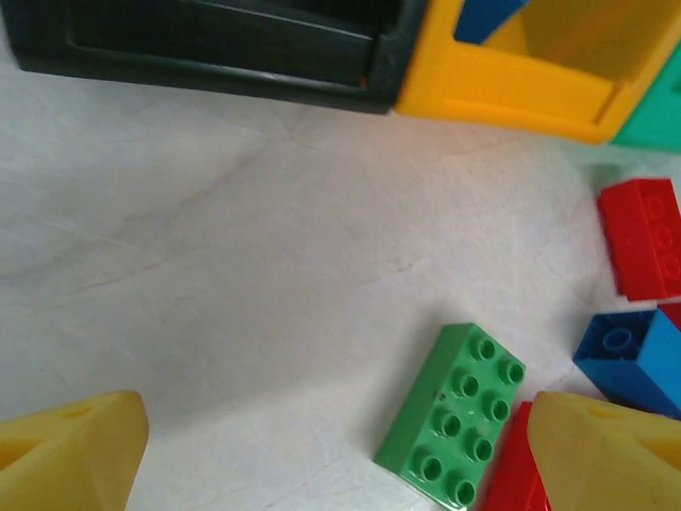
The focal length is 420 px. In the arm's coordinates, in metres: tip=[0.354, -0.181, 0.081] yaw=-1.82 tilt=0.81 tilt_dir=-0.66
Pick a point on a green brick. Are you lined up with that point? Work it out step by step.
Green brick: at (441, 441)
Going straight down, the gripper lands at: (269, 399)
Offset right in the image ≈ 0.058 m
Offset up in the image ≈ -0.014 m
Image right, in the arm's axes = (cos(yaw), sin(yaw)) = (cos(-1.82), sin(-1.82)) = (-0.247, -0.969)
Image up, in the arm's axes = (-sin(yaw), cos(yaw)) = (0.969, -0.247)
Move = offset right × image right + offset up × image up = 0.058 × (-0.247, -0.969) + (-0.014) × (0.969, -0.247) = (-0.028, -0.053) m
New position = tip + move = (0.354, -0.181) + (-0.028, -0.053) = (0.326, -0.234) m
Distance to move = √((-0.028)² + (-0.053)²) = 0.060 m
Lined up (within 0.02 m)? 0.060 ≥ 0.02, so no
